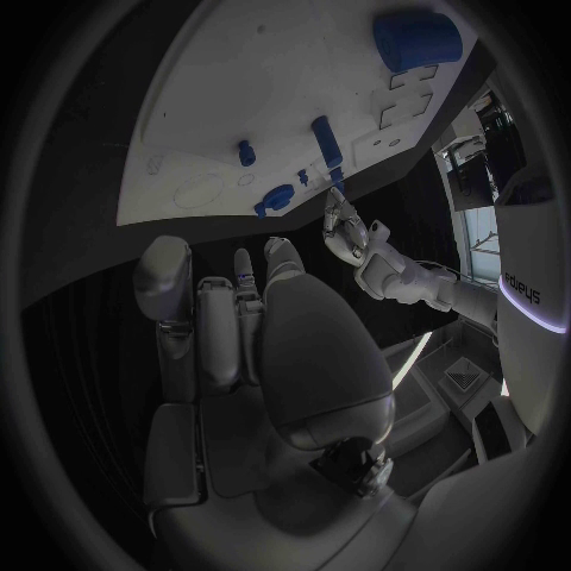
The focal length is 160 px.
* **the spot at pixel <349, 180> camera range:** 35 cm
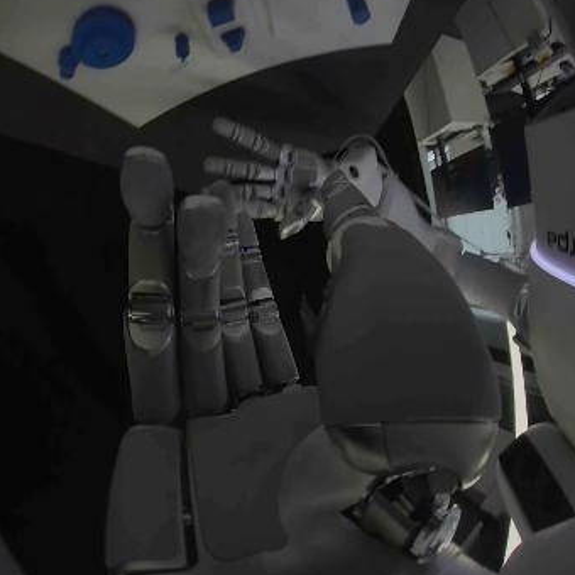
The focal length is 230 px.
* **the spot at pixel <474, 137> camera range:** 134 cm
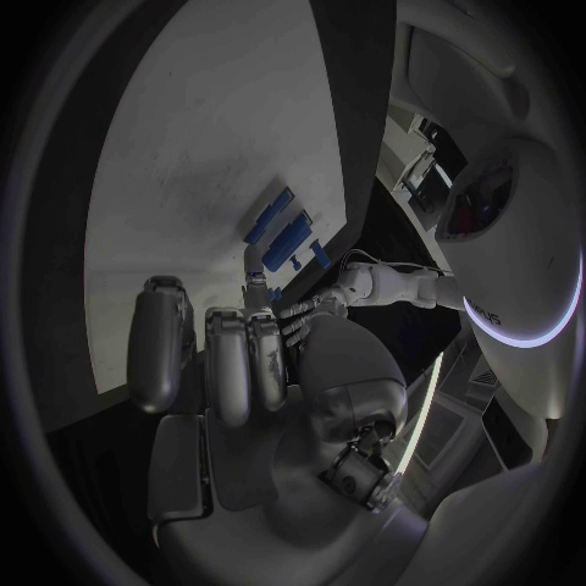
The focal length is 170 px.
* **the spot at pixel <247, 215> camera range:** 15 cm
